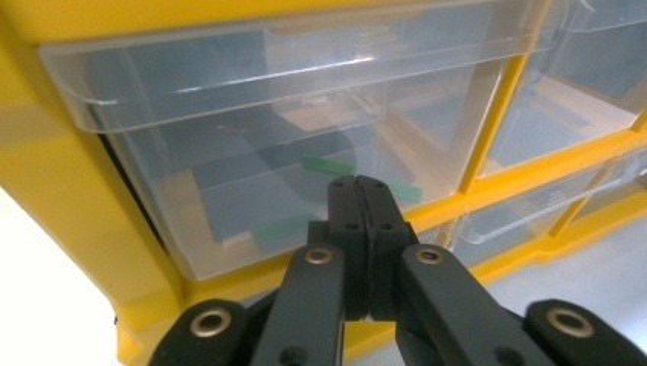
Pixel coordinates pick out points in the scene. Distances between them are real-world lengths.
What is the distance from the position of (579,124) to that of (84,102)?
0.197 meters

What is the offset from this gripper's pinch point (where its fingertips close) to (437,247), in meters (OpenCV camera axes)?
(0.017, 0.008, -0.037)

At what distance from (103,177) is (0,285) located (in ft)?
0.855

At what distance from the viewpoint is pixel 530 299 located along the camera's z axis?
9.31 inches

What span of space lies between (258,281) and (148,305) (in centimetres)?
3.2

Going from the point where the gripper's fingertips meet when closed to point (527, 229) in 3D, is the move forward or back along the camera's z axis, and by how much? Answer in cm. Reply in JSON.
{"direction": "forward", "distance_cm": 11.5}

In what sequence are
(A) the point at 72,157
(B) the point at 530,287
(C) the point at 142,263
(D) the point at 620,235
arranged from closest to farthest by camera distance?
(A) the point at 72,157, (C) the point at 142,263, (B) the point at 530,287, (D) the point at 620,235

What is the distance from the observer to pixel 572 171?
0.173 metres

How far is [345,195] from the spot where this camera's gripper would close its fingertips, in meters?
0.015

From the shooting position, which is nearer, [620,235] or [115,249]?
[115,249]

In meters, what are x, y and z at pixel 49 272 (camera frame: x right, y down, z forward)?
(-0.206, 0.067, 0.246)

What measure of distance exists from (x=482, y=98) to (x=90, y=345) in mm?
262

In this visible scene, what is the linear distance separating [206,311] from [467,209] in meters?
0.124

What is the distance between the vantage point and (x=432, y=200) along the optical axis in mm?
140

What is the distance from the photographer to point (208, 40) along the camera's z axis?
6.7 cm

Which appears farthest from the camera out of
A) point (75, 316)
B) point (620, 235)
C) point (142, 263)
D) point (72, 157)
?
point (620, 235)

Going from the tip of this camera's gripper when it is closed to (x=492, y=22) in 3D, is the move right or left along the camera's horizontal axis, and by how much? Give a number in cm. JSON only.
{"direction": "right", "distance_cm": 3.9}

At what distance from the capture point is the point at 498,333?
5.2cm

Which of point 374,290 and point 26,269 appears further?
point 26,269

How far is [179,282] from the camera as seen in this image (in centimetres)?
10.4

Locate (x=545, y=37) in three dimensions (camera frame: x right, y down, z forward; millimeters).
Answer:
(65, -43, 96)

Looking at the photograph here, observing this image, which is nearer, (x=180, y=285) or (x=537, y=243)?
(x=180, y=285)

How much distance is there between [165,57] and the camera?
0.061 m

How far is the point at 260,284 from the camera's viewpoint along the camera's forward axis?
99 millimetres

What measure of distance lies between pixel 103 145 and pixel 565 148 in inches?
7.76

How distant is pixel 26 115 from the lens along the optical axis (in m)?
0.056

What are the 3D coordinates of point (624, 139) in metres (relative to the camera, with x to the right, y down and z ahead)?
(0.164, -0.024, 0.179)
